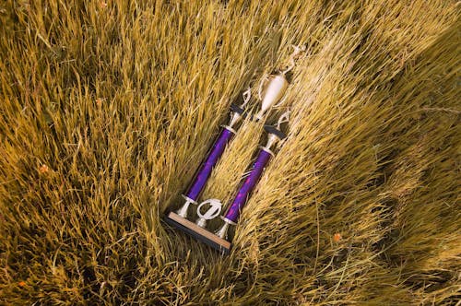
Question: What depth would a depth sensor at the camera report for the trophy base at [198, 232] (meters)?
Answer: 1.49 m

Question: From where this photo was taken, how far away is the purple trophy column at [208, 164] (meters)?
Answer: 1.56 m

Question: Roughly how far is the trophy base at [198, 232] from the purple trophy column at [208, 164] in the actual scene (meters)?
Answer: 0.21 m

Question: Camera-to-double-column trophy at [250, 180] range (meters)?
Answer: 1.56 m

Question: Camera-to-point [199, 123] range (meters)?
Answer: 1.56 m

